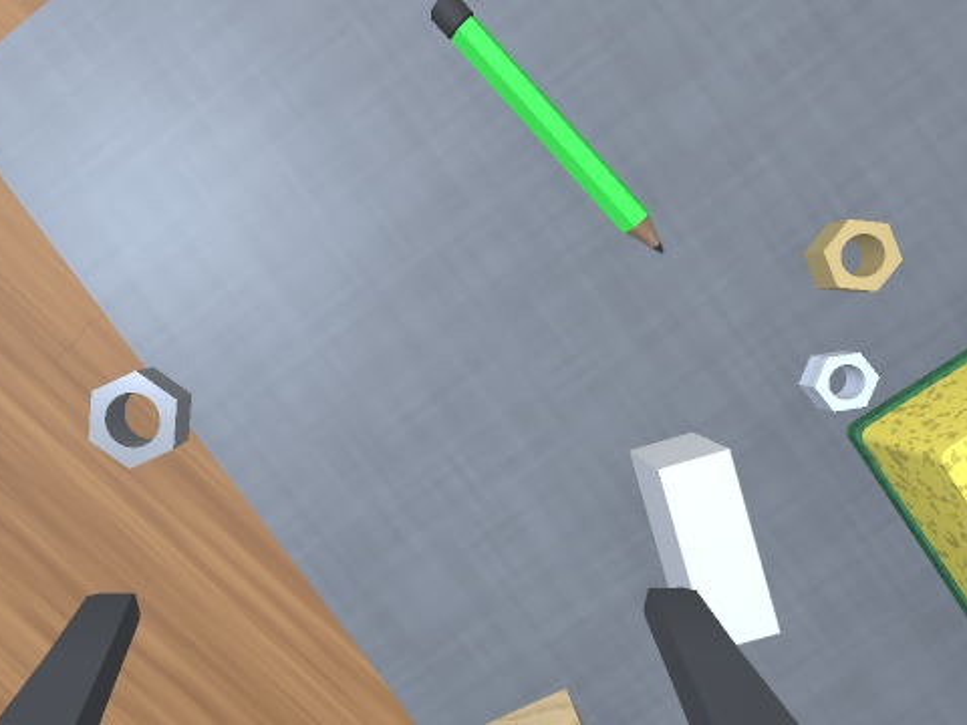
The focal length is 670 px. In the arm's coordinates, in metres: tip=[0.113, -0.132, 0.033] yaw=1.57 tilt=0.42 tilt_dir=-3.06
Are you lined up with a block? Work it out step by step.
Block: at (706, 530)
Spot straight below the gripper: (402, 452)
Offset right in the picture ≈ 0.084 m
Offset up in the picture ≈ -0.016 m
Picture right, in the arm's axes = (cos(yaw), sin(yaw)) = (cos(1.57), sin(1.57)) = (0.001, 1.000)
Picture up, in the arm's axes = (-sin(yaw), cos(yaw)) = (-1.000, 0.001)
Move = offset right · picture right + offset up · picture up = 0.084 · (0.001, 1.000) + (-0.016) · (-1.000, 0.001) = (0.016, 0.084) m
Target = tip + move = (0.113, -0.132) + (0.016, 0.084) = (0.129, -0.048) m
Length of the move = √(0.016² + 0.084²) = 0.086 m
Lined up (within 0.02 m)? 0.086 ≥ 0.02, so no
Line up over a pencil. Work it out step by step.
Pencil: at (544, 119)
Spot straight below the gripper: (402, 452)
Offset right in the picture ≈ 0.042 m
Offset up in the picture ≈ 0.099 m
Picture right, in the arm's axes = (cos(yaw), sin(yaw)) = (cos(1.57), sin(1.57)) = (0.001, 1.000)
Picture up, in the arm's axes = (-sin(yaw), cos(yaw)) = (-1.000, 0.001)
Move = offset right · picture right + offset up · picture up = 0.042 · (0.001, 1.000) + 0.099 · (-1.000, 0.001) = (-0.099, 0.042) m
Target = tip + move = (0.113, -0.132) + (-0.099, 0.042) = (0.014, -0.090) m
Length of the move = √((-0.099)² + 0.042²) = 0.108 m
Lined up before moving (within 0.02 m)? 0.108 ≥ 0.02, so no
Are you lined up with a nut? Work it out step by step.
Nut: at (115, 423)
Spot straight below the gripper: (402, 452)
Offset right in the picture ≈ -0.088 m
Offset up in the picture ≈ 0.011 m
Picture right, in the arm's axes = (cos(yaw), sin(yaw)) = (cos(1.57), sin(1.57)) = (0.001, 1.000)
Picture up, in the arm's axes = (-sin(yaw), cos(yaw)) = (-1.000, 0.001)
Move = offset right · picture right + offset up · picture up = -0.088 · (0.001, 1.000) + 0.011 · (-1.000, 0.001) = (-0.011, -0.088) m
Target = tip + move = (0.113, -0.132) + (-0.011, -0.088) = (0.102, -0.220) m
Length of the move = √((-0.011)² + (-0.088)²) = 0.089 m
Lined up (within 0.02 m)? 0.089 ≥ 0.02, so no
